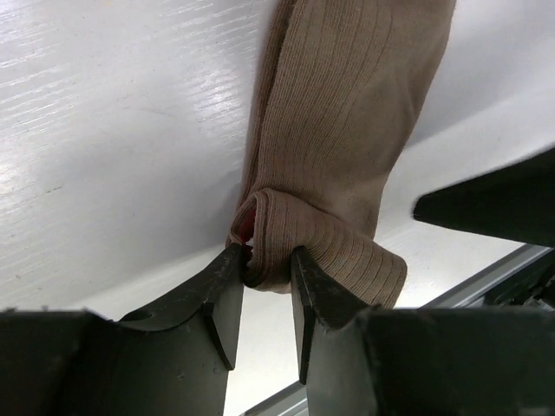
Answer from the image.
1. Which way, and how far, should the hand shift sideways to be centered on the taupe-brown ribbed fabric sock seen at (349,65)?
Just about 3.3cm right.
2. Advance the TCP 3cm along its approach direction: would it remain short of the taupe-brown ribbed fabric sock seen at (349,65)?
Yes.
